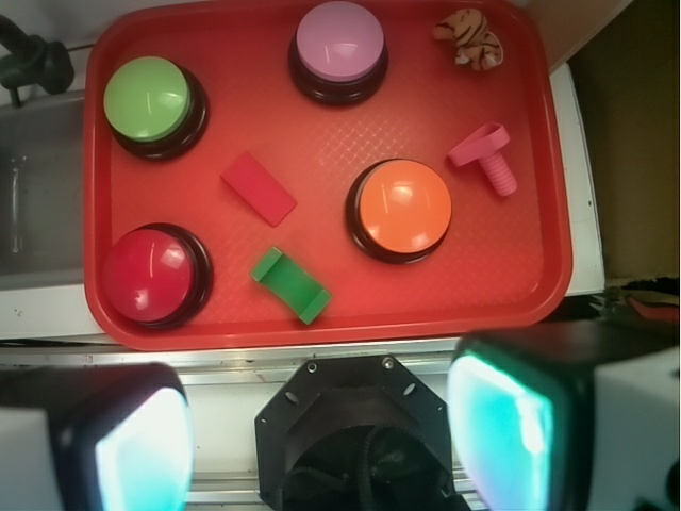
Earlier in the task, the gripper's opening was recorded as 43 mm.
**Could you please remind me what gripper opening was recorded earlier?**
The recorded gripper opening was 43 mm.

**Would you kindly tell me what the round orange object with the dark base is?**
It looks like a large domed push button.

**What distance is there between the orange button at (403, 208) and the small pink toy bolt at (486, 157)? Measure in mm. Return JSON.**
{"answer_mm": 87}

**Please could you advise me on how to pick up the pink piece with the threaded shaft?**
Grip it gently across the threaded shaft and lift it straight up, keeping clear of the tray's rim.

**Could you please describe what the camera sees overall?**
A tray with raised edges holds several round, domed buttons on dark bases, along with a few small toy-like pieces. Parts of the gripper show at the bottom of the view, with glowing bluish-green light on both sides. Part of a grey sink-like basin is visible at the left.

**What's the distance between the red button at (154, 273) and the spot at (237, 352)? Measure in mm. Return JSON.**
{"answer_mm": 93}

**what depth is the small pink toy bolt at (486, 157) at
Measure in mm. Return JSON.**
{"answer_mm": 283}

